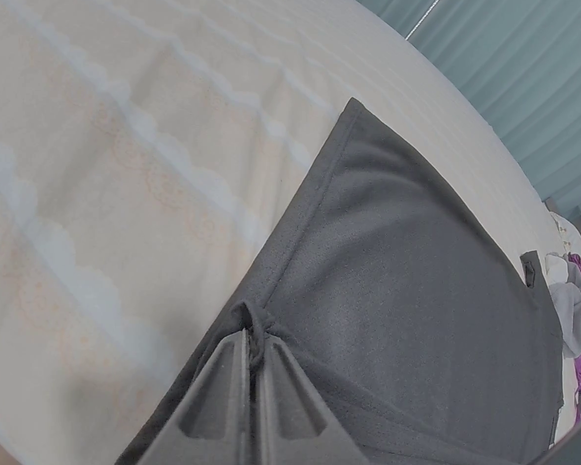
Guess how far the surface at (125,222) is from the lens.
The surface at (125,222) sits about 10.1 centimeters away.

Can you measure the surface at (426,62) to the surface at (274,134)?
Best guess: 99.3 centimeters.

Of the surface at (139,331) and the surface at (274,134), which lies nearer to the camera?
That's the surface at (139,331).

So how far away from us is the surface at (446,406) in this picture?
14.9 centimeters or so.

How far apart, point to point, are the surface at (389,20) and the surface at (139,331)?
Approximately 170.4 centimeters.

